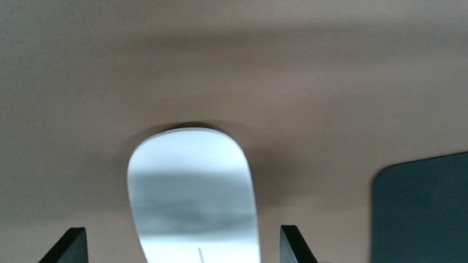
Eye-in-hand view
(1) How far must I translate sideways so my jaws align with the mouse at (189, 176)? (Unit: centimeters) Just the number. Positive means left.
Solution: -0.3
(2) Up-down offset from the TCP line to the mouse, per the wrist camera? (Unit: centimeters) Just the number. Use signs: + is down.
Solution: -3.2
(3) What's the depth to the mouse? (Unit: centimeters) Just the number.
Solution: 15.1
